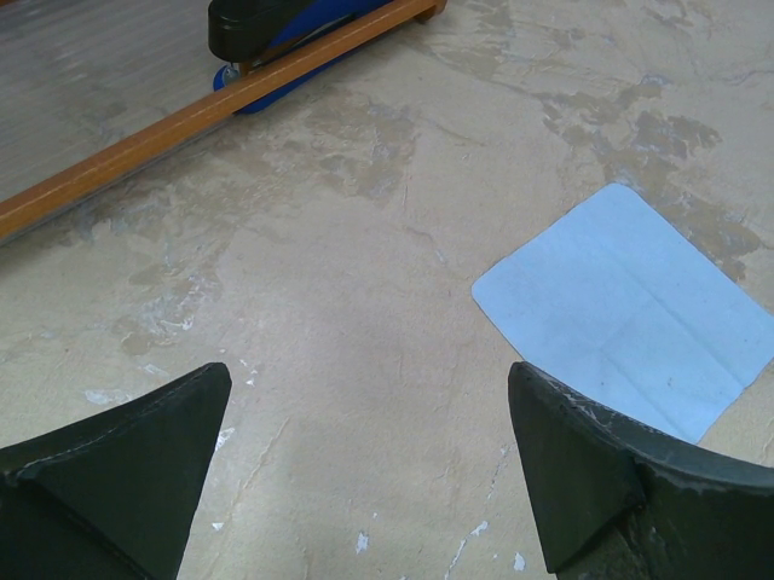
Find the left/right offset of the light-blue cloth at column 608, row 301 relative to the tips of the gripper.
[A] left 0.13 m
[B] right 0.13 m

B

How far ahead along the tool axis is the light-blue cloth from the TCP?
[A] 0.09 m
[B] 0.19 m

A

